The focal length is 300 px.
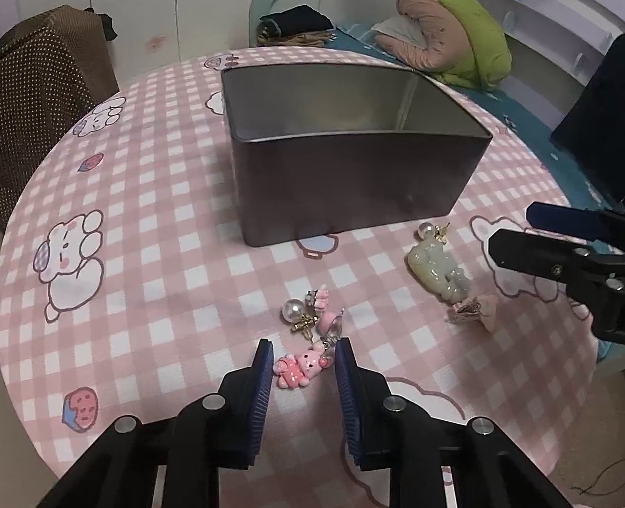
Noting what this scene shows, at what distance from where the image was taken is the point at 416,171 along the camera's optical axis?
5.80 inches

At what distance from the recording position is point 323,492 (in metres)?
0.09

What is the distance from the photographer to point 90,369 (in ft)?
0.36

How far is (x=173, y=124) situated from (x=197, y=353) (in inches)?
8.25

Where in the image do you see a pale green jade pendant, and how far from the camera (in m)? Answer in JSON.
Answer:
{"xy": [437, 271], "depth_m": 0.158}

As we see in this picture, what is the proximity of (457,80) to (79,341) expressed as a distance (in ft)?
5.31

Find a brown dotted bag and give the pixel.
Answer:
[18,101]

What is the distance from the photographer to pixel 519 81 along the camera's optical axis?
119.5 cm

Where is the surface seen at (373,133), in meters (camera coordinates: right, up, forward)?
(0.026, 0.052, 0.119)

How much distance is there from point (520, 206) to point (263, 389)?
254 mm

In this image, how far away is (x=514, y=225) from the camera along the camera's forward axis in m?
0.20

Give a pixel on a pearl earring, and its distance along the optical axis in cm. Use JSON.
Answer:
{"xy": [293, 312], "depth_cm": 14.0}

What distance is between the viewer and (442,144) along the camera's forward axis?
0.441ft

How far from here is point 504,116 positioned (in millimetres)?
1068

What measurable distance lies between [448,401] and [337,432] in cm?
5.7

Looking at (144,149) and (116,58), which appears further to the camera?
(116,58)

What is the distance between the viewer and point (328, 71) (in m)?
0.17

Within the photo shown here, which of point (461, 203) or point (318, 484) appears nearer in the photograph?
point (318, 484)

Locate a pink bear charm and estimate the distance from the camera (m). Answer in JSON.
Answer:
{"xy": [301, 367], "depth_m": 0.124}

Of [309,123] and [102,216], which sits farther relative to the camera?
[309,123]

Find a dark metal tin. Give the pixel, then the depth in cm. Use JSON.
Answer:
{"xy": [344, 178], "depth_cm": 13.8}

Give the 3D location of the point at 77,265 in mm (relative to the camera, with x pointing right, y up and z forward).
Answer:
(-145, -5, 141)
